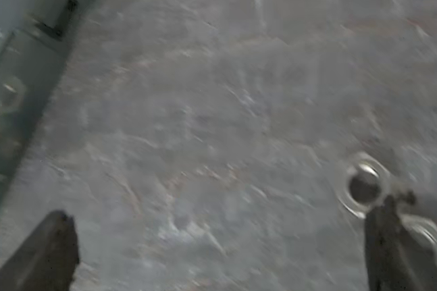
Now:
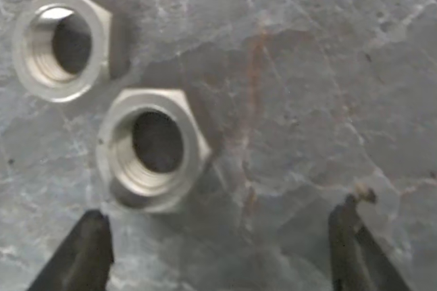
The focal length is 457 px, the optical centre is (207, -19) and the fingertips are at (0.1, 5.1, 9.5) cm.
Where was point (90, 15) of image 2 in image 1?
[381, 173]
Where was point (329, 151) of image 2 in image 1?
out of view
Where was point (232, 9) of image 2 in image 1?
out of view
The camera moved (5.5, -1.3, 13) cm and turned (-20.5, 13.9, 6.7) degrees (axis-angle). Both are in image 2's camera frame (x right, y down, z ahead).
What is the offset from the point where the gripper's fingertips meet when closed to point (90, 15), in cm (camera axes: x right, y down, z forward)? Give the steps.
Match in image 1: (381, 173)
Lens distortion: small
Without the rotation = (381, 173) rotated by (20.5, -13.9, -6.7) degrees = (264, -19)
Disparity in x = 264 − 90 = 174 px
Pixels from centre = 264 − 207 = 57 px
Depth = (focal length × move right − pixels from centre × move ahead) ÷ disparity = (457 × 5.5 − 57 × 13) ÷ 174 = (2513.5 − 741) ÷ 174 = 1772.5 ÷ 174 = 10.2 cm
Right of the camera = (x − centre x) × depth ÷ focal length = (90 − 207) × 10.2 ÷ 457 = -2.6 cm
Down from the camera = (y − centre y) × depth ÷ focal length = (15 − (-19)) × 10.2 ÷ 457 = 0.8 cm
From the fingertips = (right, down, depth) − fingertips = (-2.6, 0.8, 10.2) − (0.1, 5.1, 9.5) = (-2.7, -4.3, 0.7) cm
Between the fingers? no
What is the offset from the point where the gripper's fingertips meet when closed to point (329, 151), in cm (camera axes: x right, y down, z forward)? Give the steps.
Match in image 1: out of view, so can't triangulate
Depth ≈ 10.3 cm
Right of the camera ≈ 2.8 cm
Down from the camera ≈ 3.6 cm
From the fingertips = (right, down, depth) − fingertips = (2.8, 3.6, 10.3) − (0.1, 5.1, 9.5) = (2.7, -1.5, 0.8) cm
Between the fingers? maybe
